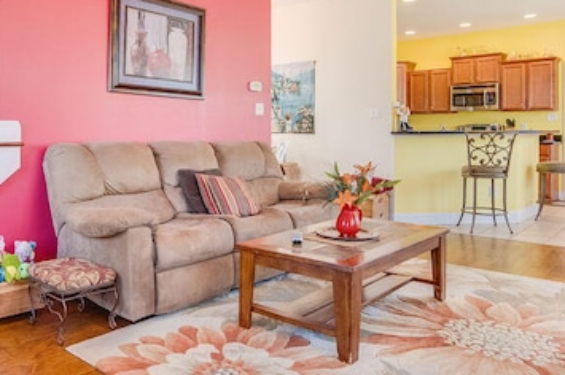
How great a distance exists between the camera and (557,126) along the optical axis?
808 centimetres

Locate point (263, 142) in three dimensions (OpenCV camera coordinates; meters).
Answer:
(-0.20, -0.46, 4.81)

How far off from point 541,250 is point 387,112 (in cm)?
212

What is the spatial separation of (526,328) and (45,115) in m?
3.13

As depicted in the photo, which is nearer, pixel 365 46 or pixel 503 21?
pixel 365 46

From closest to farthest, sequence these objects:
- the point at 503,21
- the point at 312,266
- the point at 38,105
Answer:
the point at 312,266 → the point at 38,105 → the point at 503,21

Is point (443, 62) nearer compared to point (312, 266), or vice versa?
point (312, 266)

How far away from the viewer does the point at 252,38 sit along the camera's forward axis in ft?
15.4

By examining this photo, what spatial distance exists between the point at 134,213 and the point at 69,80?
1.28 meters

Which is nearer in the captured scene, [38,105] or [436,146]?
[38,105]

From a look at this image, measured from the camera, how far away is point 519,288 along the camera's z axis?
348 cm

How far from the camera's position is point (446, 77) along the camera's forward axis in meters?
8.89

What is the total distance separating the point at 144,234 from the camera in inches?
103

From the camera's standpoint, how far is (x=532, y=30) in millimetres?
8147

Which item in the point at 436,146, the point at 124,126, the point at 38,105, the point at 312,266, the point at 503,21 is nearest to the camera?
the point at 312,266

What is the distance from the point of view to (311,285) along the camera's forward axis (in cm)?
341

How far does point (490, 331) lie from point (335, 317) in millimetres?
934

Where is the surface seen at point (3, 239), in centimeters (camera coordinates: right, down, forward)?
(-172, 32, 295)

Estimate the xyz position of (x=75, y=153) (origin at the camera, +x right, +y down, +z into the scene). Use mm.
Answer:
(-1321, -220, 3034)

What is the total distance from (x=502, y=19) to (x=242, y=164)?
227 inches

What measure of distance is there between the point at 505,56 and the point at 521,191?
3.28 m

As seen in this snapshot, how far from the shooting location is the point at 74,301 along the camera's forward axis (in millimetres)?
3045

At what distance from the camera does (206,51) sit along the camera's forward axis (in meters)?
4.22
